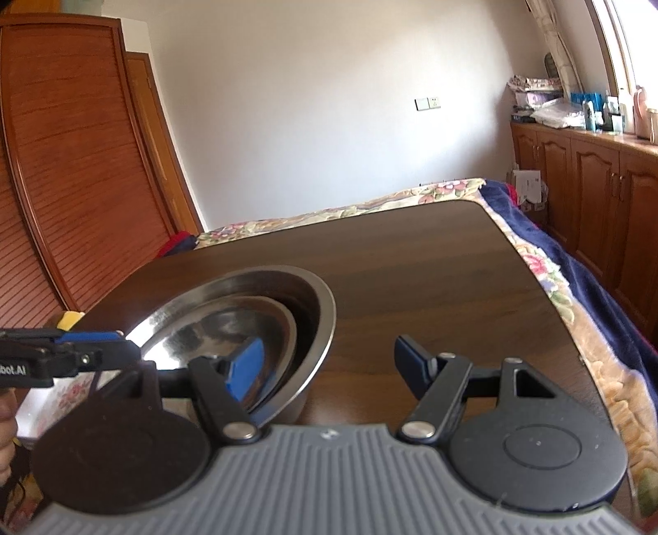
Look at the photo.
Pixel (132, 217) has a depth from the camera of 1.10 m.
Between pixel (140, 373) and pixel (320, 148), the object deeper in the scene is pixel (320, 148).
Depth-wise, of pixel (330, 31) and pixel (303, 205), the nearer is pixel (330, 31).
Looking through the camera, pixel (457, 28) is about 1.40 m away.
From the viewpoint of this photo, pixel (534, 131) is 1.36 m away.
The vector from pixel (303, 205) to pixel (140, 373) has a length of 2.20 m.
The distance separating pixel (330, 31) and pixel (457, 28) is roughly 0.85 m.
